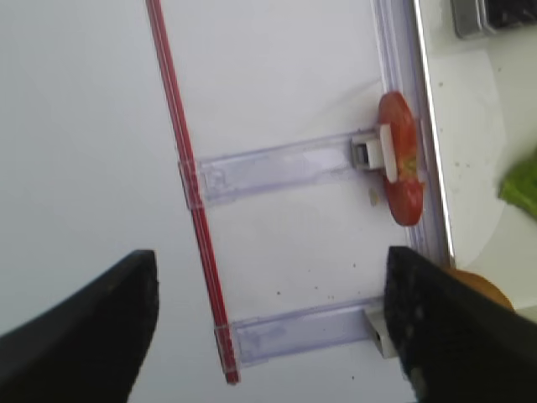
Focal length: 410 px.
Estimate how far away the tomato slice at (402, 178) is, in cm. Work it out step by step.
Physical span ≈ 8.9 cm
Opposite edges: (391, 93), (409, 226)
Apparent span = √((409 - 391)² + (226 - 93)²) = 134 px
Distance = focal length × physical span / apparent span = 410 × 8.9 / 134 = 27.2 cm
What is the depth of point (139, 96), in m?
0.315
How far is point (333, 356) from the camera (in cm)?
34.3
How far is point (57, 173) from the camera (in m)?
0.322
